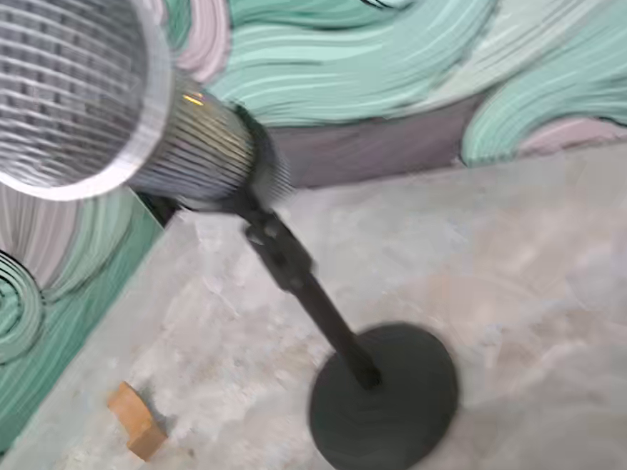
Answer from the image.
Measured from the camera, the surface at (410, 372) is twelve inches away.
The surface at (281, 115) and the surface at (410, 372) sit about twelve inches from each other.
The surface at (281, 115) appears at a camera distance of twenty inches.
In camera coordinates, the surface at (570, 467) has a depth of nine inches.
